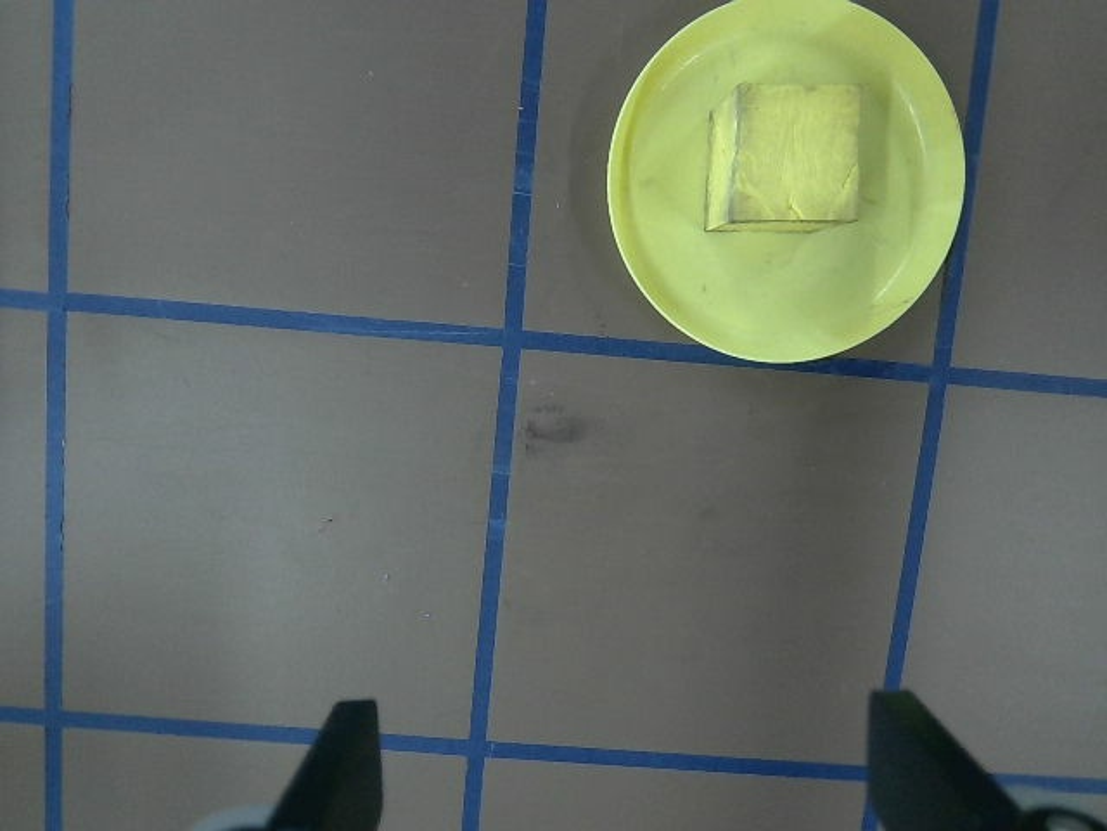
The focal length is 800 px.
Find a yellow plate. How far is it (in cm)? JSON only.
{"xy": [763, 295], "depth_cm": 42.7}
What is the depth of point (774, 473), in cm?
44.6
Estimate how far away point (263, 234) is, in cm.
42.1
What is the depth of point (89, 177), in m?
0.415
